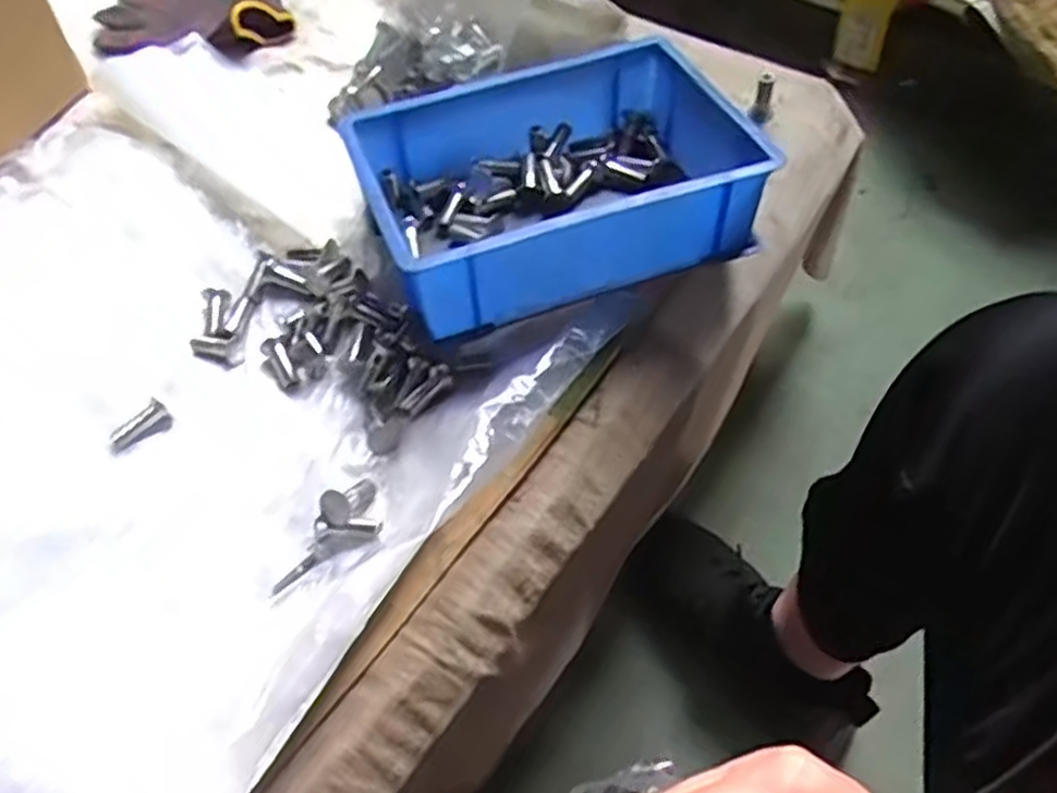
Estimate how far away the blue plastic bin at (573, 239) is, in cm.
52.2
